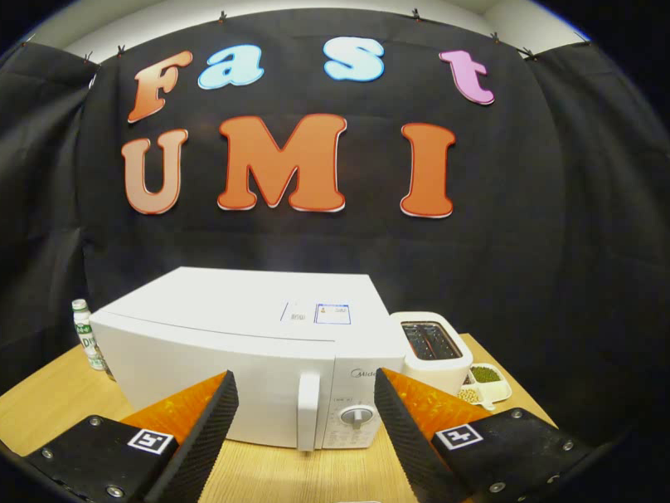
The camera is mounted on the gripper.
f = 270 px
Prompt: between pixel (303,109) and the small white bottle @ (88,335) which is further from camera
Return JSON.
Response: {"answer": "pixel (303,109)"}

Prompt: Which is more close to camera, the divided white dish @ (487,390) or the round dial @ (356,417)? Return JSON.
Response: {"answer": "round dial"}

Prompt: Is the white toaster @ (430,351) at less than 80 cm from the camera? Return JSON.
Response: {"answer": true}

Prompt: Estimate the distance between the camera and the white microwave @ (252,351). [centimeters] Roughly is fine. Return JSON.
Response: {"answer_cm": 24}

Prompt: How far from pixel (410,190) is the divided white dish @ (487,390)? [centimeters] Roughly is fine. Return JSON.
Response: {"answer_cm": 57}

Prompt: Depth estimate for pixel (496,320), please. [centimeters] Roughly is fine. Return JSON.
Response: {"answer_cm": 74}

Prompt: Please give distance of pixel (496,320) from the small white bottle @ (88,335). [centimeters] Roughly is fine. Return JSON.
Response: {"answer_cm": 111}

